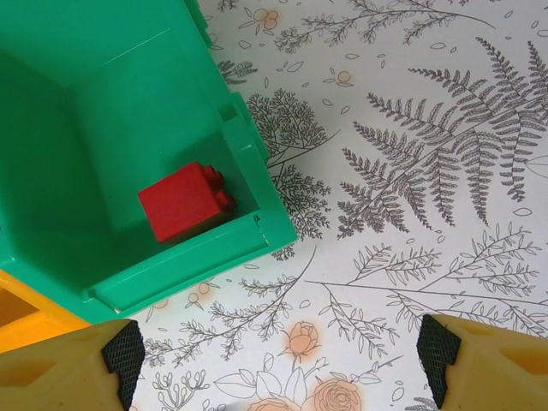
The spot at pixel (330, 348) — depth? Roughly is fine.
Answer:
19cm
how far away is the green bin seen at (95, 95) from the spot at pixel (148, 322)
Roughly is fine.
Answer:
16cm
How much distance separates the camera from the spot at pixel (506, 300)? Roughly is fine.
Answer:
18cm
Range to the green bin seen at (95, 95)? Roughly is fine.
Answer:
23cm
Is the spot at pixel (288, 220) further away from the camera than the spot at pixel (148, 322)?
Answer:
nope
